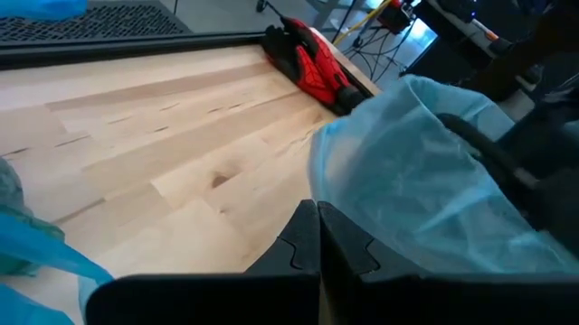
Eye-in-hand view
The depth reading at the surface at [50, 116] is 0.303 m.
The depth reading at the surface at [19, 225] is 0.162 m.
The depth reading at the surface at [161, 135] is 0.359 m.
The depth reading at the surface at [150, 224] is 0.289 m.
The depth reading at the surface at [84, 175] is 0.285 m.
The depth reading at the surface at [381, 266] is 0.061 m.
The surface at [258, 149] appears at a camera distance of 0.431 m.
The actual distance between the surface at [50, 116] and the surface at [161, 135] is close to 0.109 m.
